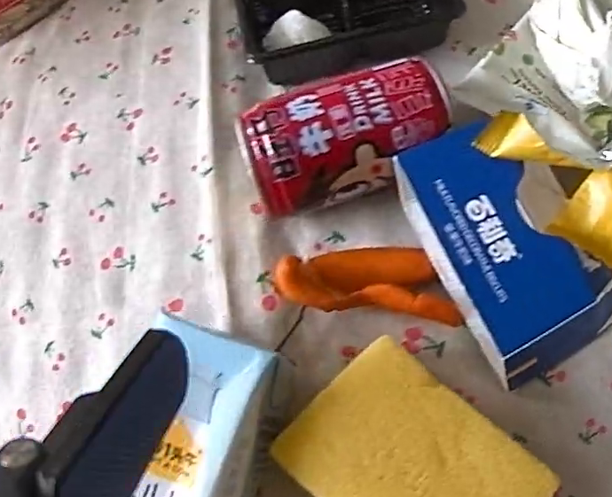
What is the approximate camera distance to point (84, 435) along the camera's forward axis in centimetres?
8.2

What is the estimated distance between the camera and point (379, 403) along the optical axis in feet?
0.589

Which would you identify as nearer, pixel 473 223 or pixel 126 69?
pixel 473 223

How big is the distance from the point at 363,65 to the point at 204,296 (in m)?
0.146

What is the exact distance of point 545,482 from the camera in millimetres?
161

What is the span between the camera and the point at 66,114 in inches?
11.32

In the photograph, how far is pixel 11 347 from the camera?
23.5 cm

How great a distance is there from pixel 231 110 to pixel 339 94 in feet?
0.259

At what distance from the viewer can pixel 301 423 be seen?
179 millimetres

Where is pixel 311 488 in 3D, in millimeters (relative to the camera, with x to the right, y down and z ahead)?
(-1, 80, 170)

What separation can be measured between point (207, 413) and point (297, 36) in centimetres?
18.8

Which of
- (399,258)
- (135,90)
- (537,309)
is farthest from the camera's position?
(135,90)

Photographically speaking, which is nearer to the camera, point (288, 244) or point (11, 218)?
point (288, 244)

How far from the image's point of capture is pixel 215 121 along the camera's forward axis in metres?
0.268

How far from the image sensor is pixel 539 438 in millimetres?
194

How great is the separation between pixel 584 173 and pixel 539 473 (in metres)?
0.131

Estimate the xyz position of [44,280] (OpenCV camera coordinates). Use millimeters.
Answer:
(-129, 18, 247)

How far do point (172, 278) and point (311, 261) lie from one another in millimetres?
64

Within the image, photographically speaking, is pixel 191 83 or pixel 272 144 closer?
pixel 272 144

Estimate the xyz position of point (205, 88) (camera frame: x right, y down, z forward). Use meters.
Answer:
(-0.055, -0.082, 0.275)

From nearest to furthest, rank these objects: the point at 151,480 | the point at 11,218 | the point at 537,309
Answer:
the point at 151,480
the point at 537,309
the point at 11,218

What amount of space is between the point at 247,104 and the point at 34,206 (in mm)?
127

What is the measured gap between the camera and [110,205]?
0.258 m
